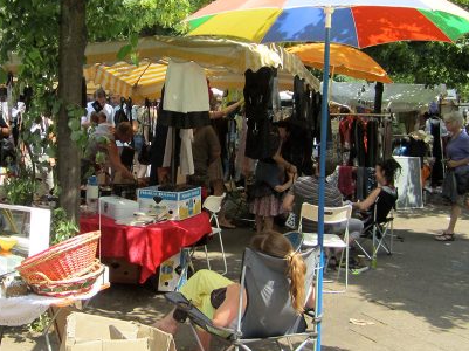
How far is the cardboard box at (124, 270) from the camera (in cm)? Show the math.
Edge pixels: (108, 272), (140, 272)
True size: about 31.0 cm
Size in pixels = 140 - 108 = 32 px
Focal length: about 700 px
Distance from the camera = focal length * true size / size in pixels = 700 * 31.0 / 32 = 678.1 cm
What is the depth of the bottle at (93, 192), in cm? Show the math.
Edge pixels: (92, 175), (92, 206)
True size: about 29.0 cm
Size in pixels = 206 - 175 = 31 px
Distance from the camera = focal length * true size / size in pixels = 700 * 29.0 / 31 = 654.8 cm
